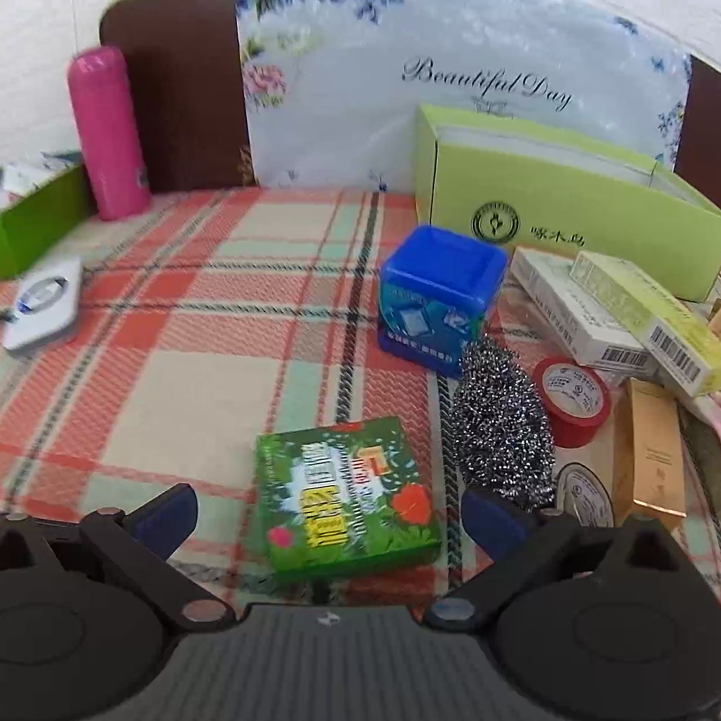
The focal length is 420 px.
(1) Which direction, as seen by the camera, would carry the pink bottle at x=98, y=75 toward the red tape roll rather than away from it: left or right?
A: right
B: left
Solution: A
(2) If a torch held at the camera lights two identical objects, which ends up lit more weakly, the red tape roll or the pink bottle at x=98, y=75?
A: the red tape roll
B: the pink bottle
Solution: B
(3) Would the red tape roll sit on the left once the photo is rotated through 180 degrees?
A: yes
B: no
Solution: A
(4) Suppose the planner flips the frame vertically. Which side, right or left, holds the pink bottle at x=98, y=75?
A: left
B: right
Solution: A
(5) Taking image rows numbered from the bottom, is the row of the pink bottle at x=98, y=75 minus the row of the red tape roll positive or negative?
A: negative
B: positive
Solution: B
